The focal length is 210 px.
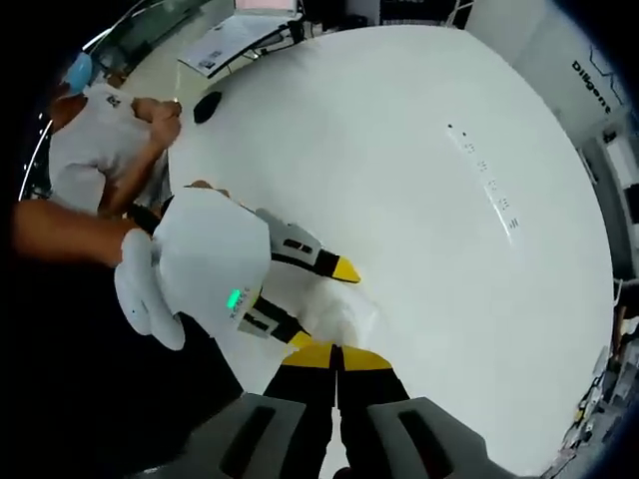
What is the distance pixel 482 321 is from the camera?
285mm

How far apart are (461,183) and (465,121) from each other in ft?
0.565

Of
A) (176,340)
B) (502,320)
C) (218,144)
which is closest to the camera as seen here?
(176,340)

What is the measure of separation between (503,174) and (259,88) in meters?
0.590

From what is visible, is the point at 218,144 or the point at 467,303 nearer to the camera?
the point at 467,303

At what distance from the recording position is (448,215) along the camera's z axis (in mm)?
313

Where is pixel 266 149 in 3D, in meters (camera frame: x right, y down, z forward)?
(-0.120, -0.187, 0.359)

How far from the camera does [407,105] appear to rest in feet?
1.132

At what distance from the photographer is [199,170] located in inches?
14.62

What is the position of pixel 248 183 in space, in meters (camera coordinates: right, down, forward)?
(-0.148, -0.117, 0.354)

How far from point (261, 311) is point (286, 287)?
0.496ft

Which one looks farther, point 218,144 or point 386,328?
point 218,144

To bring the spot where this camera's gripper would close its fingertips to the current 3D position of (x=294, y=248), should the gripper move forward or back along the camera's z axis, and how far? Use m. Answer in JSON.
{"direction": "forward", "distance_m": 0.046}

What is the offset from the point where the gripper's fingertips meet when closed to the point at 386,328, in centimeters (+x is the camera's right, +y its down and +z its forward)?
(7.9, 7.2, 17.6)

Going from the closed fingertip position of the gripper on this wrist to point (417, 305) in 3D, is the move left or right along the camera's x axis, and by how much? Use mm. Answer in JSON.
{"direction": "right", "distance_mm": 128}

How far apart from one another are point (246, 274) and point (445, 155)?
0.394m

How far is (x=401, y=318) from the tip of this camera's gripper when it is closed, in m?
0.210

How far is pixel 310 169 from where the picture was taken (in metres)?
0.345

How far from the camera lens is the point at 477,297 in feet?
0.957

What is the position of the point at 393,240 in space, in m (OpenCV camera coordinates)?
(0.101, -0.010, 0.318)

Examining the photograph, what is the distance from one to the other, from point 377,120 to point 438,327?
38.9 centimetres

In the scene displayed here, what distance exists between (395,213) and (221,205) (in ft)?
0.915

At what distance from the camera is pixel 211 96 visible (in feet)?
1.237

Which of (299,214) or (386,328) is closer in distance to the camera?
(386,328)

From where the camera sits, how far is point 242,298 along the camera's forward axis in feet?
0.297

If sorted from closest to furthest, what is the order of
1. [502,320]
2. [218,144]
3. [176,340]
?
[176,340]
[502,320]
[218,144]

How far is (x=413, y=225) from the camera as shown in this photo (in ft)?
1.042
